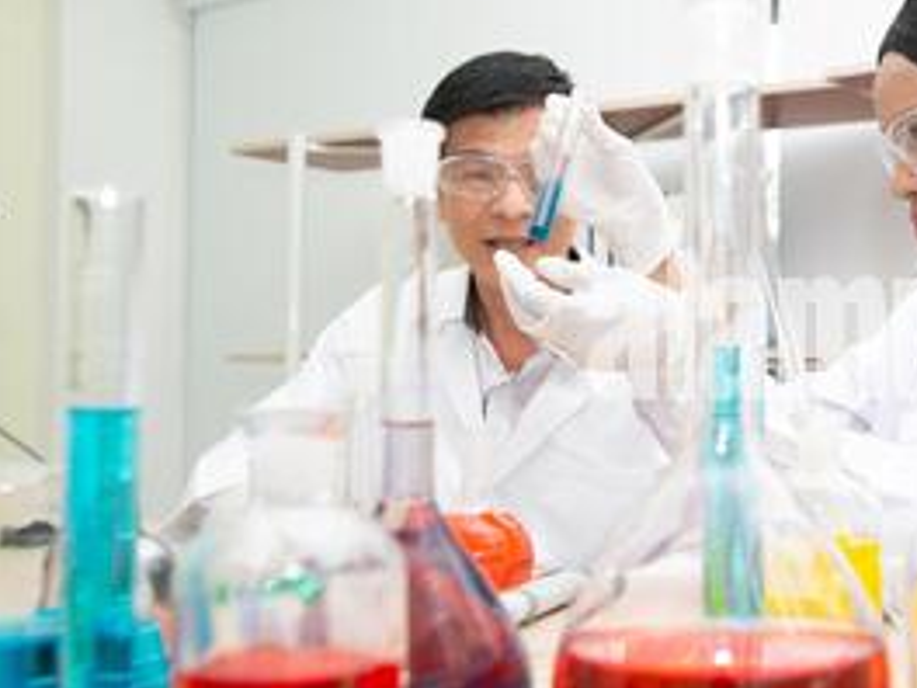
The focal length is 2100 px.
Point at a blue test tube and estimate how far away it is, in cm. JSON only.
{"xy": [557, 175], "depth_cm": 141.1}
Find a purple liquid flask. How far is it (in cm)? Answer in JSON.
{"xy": [435, 571], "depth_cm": 85.3}
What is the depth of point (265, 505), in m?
0.797
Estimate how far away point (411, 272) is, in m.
0.851
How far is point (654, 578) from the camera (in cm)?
85.8
